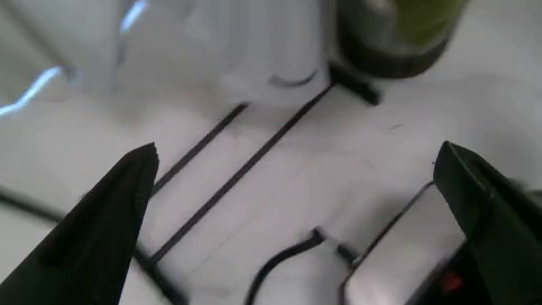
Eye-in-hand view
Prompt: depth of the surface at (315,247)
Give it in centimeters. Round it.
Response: 85 centimeters

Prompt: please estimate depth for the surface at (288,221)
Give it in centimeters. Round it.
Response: 88 centimeters

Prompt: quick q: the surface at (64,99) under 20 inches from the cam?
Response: no

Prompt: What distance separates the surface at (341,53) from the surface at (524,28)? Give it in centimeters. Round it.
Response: 52 centimeters

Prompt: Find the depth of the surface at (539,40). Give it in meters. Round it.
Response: 1.02 meters

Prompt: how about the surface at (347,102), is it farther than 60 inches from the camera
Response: no

